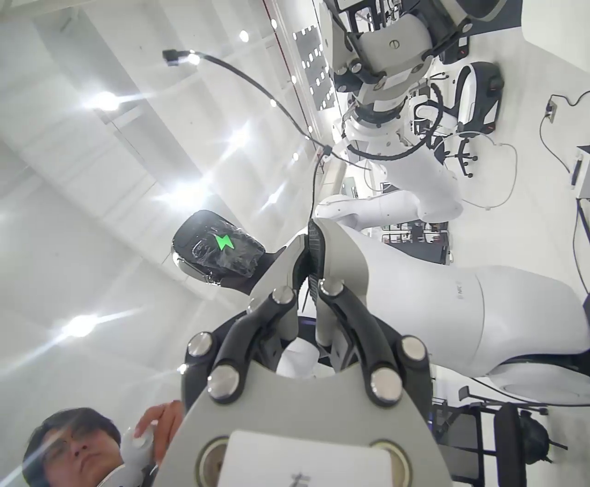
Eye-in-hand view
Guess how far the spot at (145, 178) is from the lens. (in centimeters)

That's 332.8 cm.

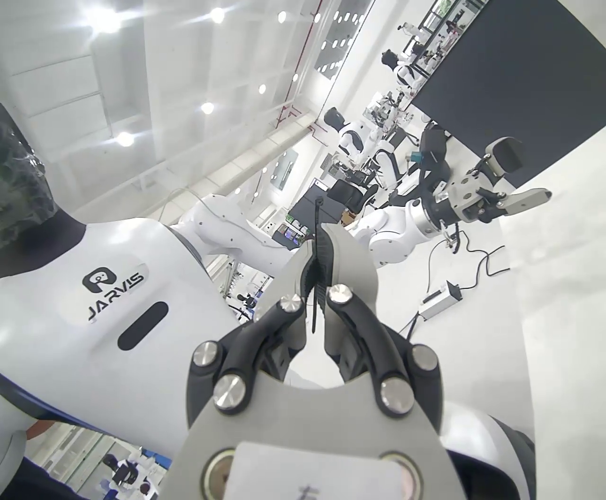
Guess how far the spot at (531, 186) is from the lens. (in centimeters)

That's 41.1 cm.

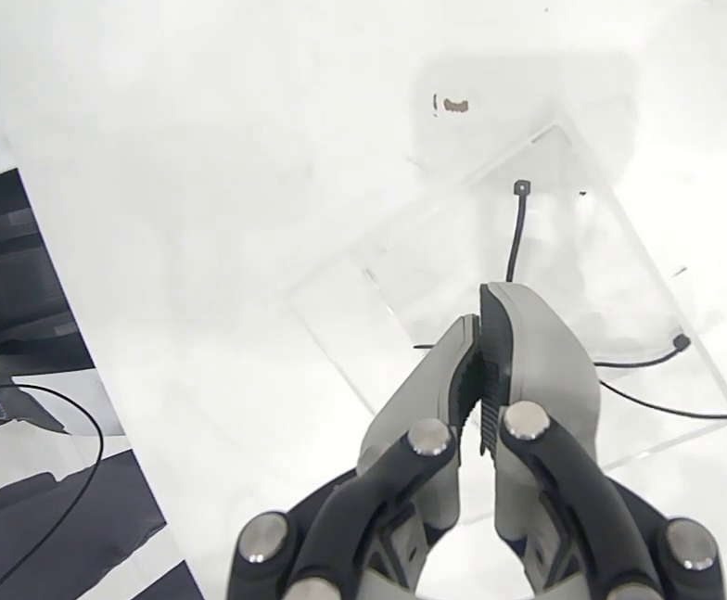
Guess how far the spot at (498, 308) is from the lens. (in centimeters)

That's 11.0 cm.

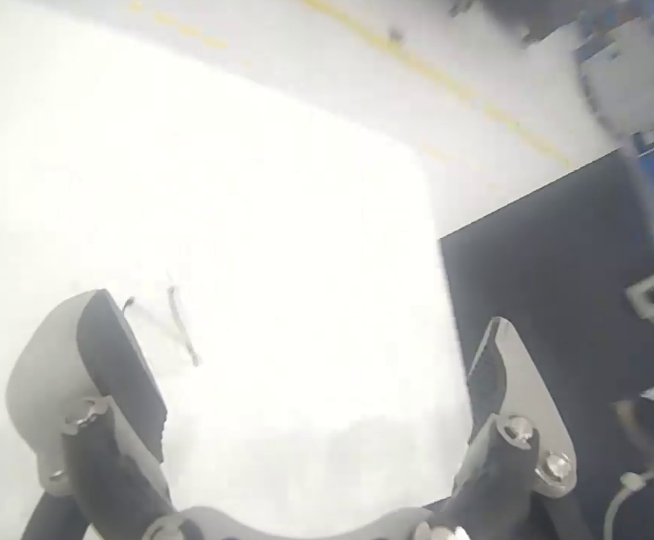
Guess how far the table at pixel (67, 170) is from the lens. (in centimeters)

That's 35.1 cm.

